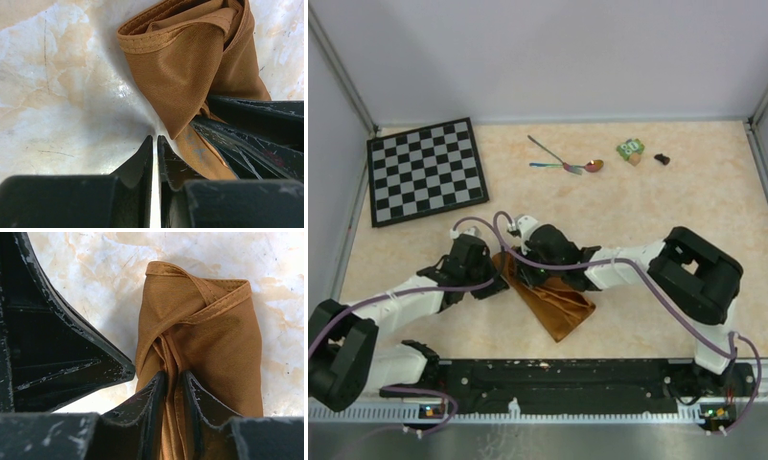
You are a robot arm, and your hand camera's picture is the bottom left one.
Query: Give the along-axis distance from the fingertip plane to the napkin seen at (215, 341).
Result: About 6 millimetres.
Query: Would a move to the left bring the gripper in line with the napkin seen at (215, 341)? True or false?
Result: False.
